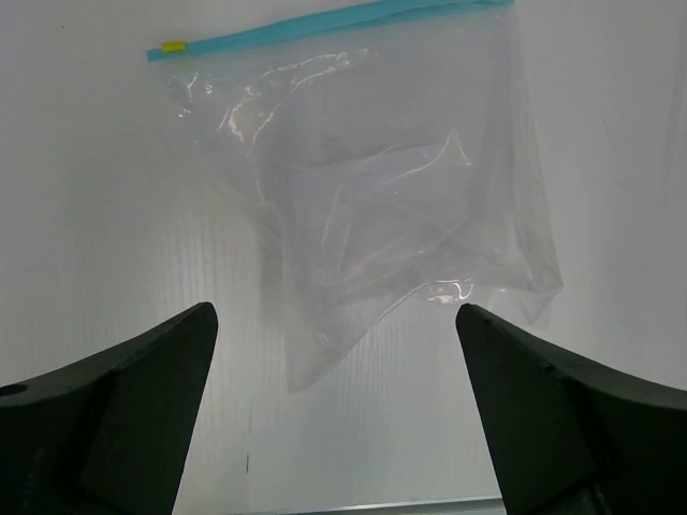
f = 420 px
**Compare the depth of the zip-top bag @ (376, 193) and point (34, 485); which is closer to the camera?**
Point (34, 485), it seems.

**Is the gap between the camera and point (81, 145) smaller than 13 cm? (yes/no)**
no

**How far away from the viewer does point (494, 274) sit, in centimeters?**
Point (494, 274) sits about 33.4 cm away.

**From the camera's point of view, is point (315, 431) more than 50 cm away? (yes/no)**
no

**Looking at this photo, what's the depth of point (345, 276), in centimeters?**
31.5 cm or so.

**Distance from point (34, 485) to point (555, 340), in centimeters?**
About 36.5 cm, straight-line.

